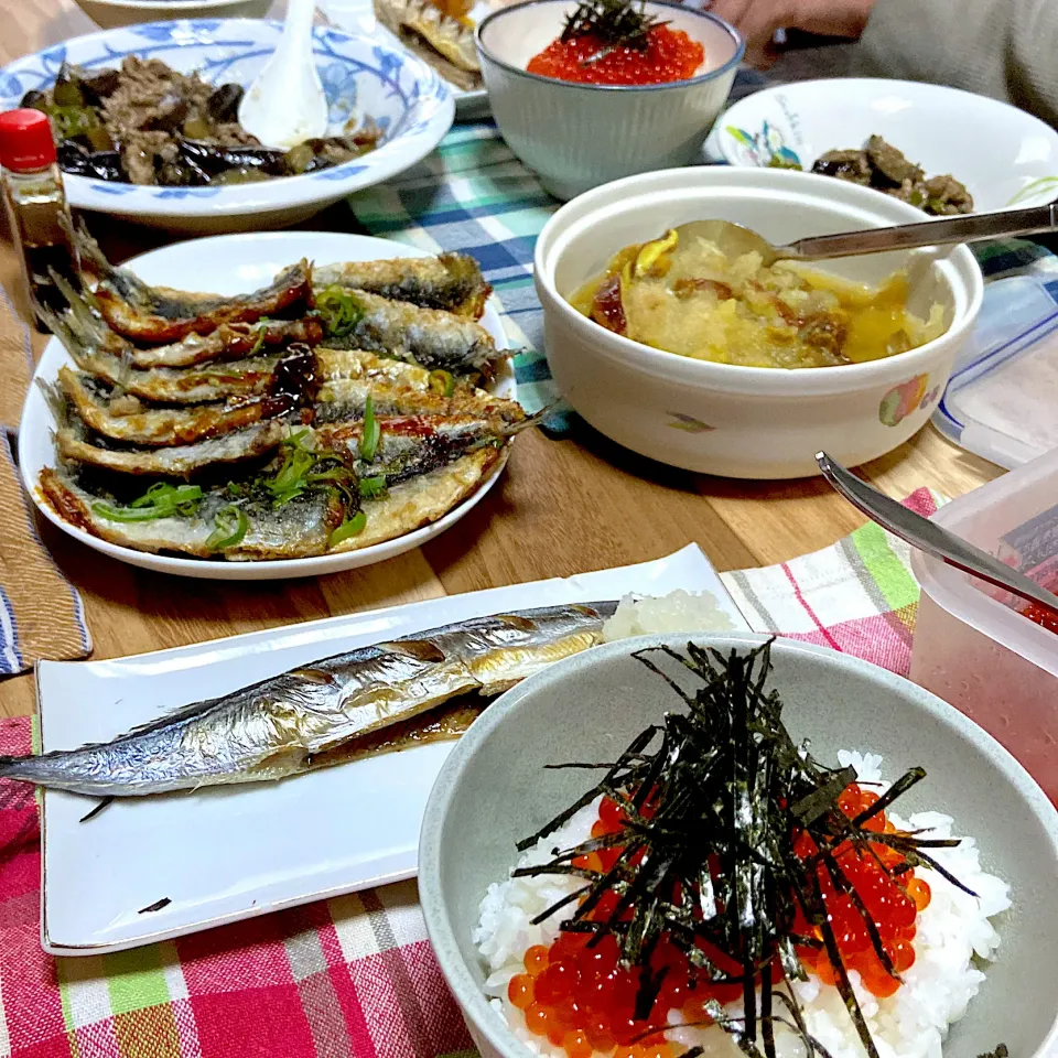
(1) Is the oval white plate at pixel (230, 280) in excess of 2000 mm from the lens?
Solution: No.
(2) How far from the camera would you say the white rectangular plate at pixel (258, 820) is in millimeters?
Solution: 549
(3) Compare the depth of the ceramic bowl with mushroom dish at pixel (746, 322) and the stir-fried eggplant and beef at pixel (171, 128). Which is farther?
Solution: stir-fried eggplant and beef
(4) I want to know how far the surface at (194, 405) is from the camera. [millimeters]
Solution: 704
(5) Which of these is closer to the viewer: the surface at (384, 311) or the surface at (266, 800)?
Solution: surface at (266, 800)
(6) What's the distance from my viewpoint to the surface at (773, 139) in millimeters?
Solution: 871
